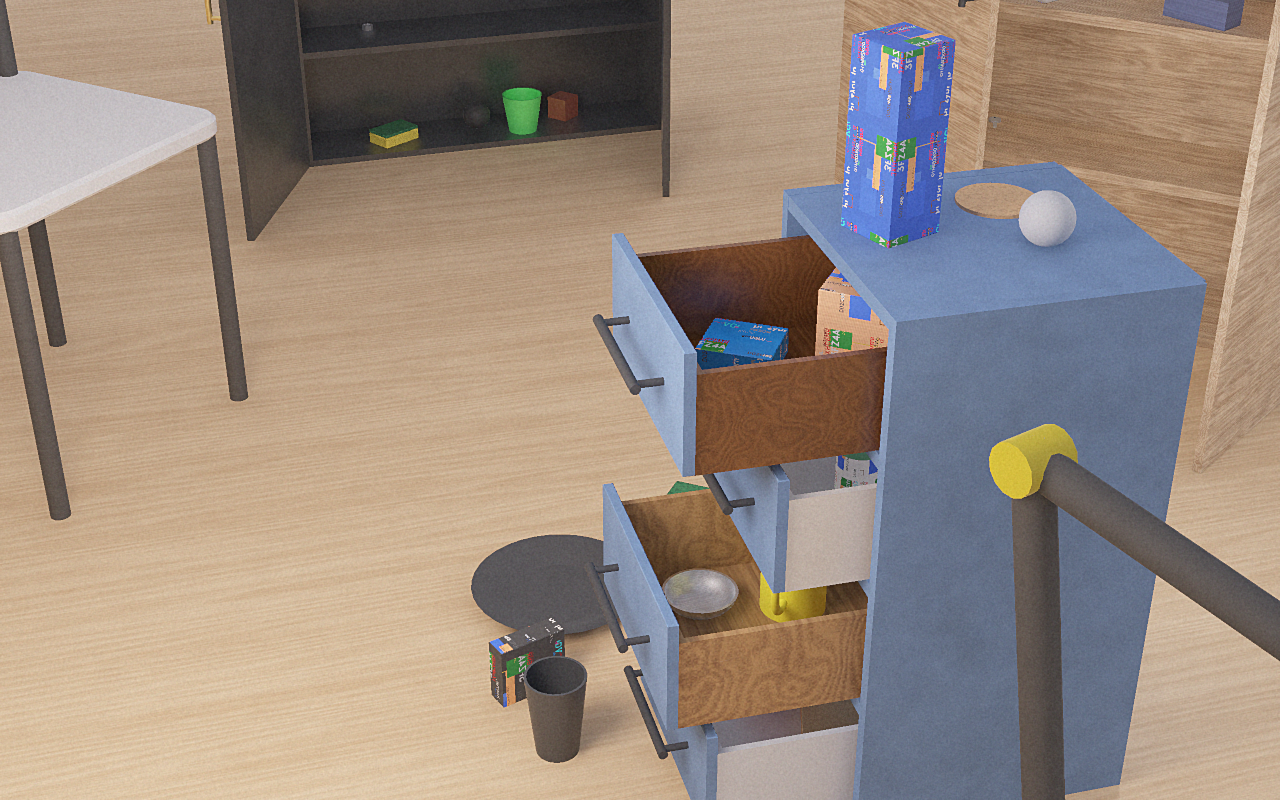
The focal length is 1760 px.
Query: How far is the plate at 542,583 from where the picture was taken?
A) 5.00 m
B) 2.30 m
Result: B
Query: How far is the spot at 719,784 from where the picture was taken?
A) 1.85 m
B) 1.30 m
Result: A
Query: How far is the bowl at 700,593 from where the picture was taken?
A) 3.25 m
B) 1.99 m
Result: B
Query: How far is the ball at 1047,218 from where the picture was taken?
A) 1.71 m
B) 1.18 m
Result: A
Query: How far is the box at 740,344 from where the picture was taken?
A) 3.53 m
B) 1.82 m
Result: B
Query: How far is the spot at 921,371 from where the picture was taken?
A) 0.48 m
B) 0.26 m
C) 1.63 m
D) 0.89 m
Result: C
Query: Which has more distance from the camera: the spot at 483,358 or the spot at 230,724?
A) the spot at 230,724
B) the spot at 483,358
Result: B
Query: Checking: how far is the spot at 425,42 from my camera right now?
A) 2.50 m
B) 3.51 m
C) 4.93 m
Result: B
